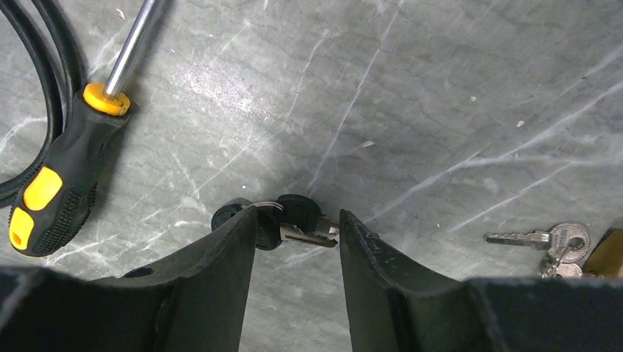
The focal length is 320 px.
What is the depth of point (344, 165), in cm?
14.6
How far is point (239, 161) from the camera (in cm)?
15.2
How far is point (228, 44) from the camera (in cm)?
12.8
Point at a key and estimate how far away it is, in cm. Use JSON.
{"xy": [535, 240], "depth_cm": 15.2}
